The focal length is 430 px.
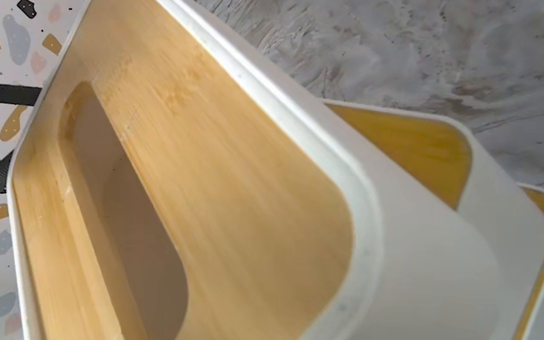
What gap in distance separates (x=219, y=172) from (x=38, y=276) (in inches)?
3.94

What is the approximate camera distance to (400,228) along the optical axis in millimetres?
81

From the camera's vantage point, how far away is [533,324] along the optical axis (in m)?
0.20

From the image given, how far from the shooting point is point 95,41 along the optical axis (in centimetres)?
16.2

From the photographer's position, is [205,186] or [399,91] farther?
[399,91]

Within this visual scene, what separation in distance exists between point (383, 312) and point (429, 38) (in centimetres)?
32.1

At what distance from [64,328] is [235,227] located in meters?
0.08

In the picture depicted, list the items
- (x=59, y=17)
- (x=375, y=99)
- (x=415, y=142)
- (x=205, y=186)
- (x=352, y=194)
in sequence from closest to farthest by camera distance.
1. (x=352, y=194)
2. (x=205, y=186)
3. (x=415, y=142)
4. (x=375, y=99)
5. (x=59, y=17)

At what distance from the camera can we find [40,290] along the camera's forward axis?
0.492 ft

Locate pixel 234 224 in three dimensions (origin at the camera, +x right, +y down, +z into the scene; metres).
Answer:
(-0.009, 0.011, 0.099)

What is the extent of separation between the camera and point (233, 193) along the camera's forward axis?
0.10 metres

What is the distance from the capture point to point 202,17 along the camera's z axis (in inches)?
4.45

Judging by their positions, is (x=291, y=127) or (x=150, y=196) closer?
(x=291, y=127)

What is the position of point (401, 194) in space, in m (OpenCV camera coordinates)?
(0.022, 0.004, 0.087)

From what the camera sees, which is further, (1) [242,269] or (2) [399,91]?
(2) [399,91]

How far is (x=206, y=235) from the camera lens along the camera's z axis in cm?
10.2

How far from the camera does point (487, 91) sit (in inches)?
13.03

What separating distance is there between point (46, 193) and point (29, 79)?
1.664 feet

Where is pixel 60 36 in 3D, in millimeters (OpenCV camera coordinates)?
(-316, -190, 598)

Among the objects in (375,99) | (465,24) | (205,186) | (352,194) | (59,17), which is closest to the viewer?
(352,194)

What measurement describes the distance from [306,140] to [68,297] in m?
0.10

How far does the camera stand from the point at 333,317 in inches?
2.97

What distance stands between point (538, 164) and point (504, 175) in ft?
0.57
